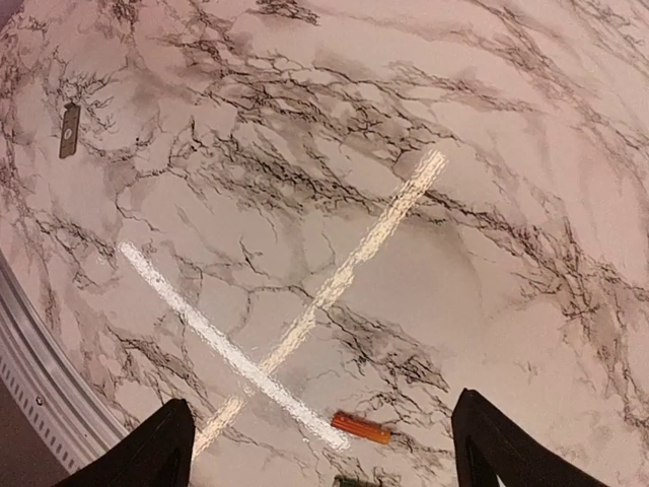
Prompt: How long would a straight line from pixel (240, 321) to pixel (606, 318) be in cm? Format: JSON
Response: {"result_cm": 28.8}

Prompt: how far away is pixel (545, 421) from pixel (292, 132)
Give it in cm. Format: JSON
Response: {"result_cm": 29.9}

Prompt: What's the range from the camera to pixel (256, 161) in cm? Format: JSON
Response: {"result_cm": 25.5}

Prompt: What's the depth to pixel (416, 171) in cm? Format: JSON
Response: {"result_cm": 23.8}

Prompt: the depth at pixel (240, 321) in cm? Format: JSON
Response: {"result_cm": 24.5}

